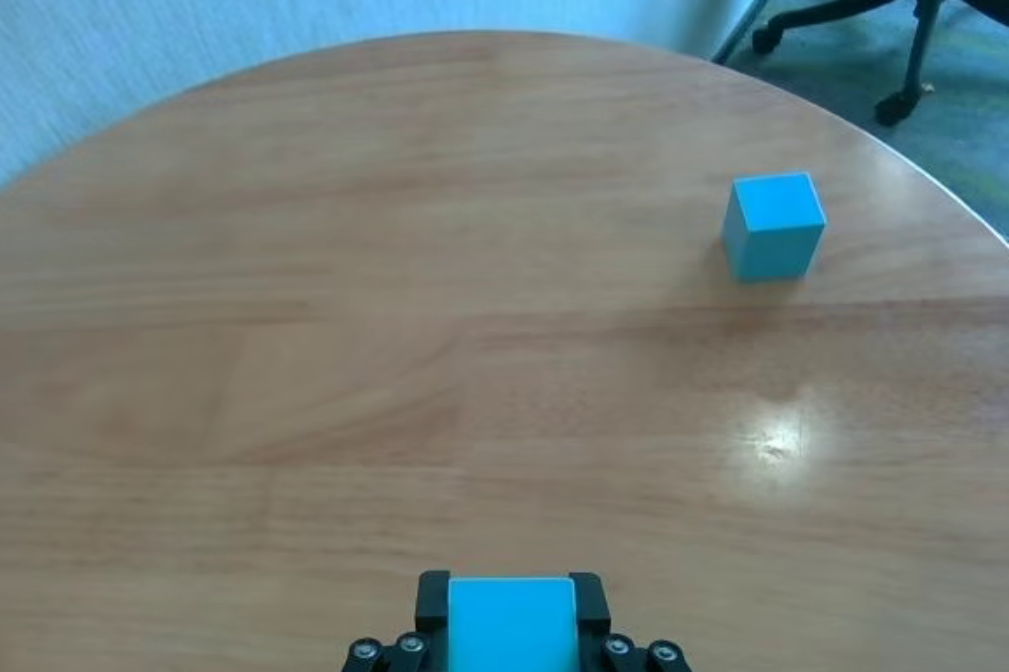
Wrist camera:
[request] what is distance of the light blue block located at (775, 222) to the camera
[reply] Its depth is about 26.8 centimetres.
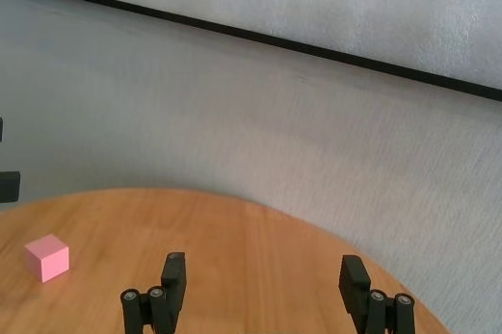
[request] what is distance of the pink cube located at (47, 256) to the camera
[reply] Its depth is about 37.0 centimetres.
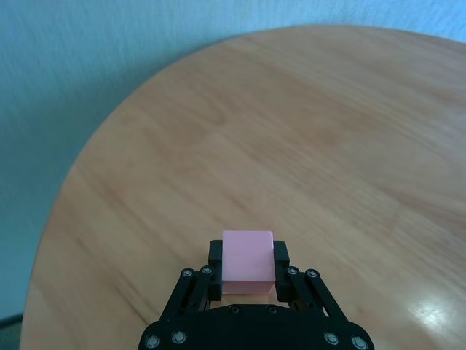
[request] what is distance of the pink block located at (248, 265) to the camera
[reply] Its depth is about 15.5 centimetres.
